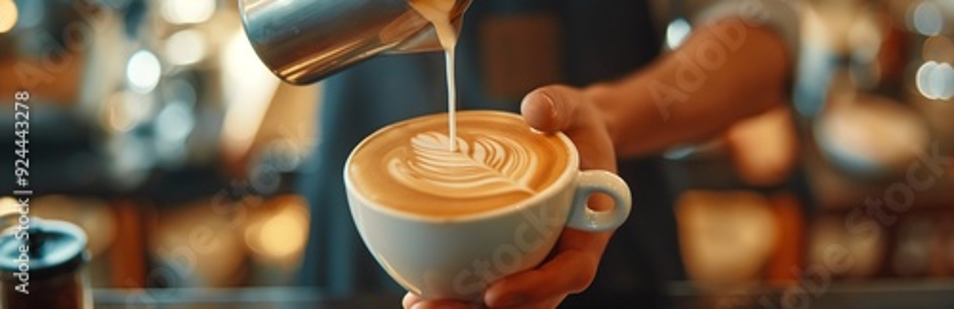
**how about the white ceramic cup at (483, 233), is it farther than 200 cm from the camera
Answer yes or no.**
No

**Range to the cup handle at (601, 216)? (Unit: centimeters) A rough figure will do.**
89 cm

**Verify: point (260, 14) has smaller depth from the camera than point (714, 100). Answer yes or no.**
Yes

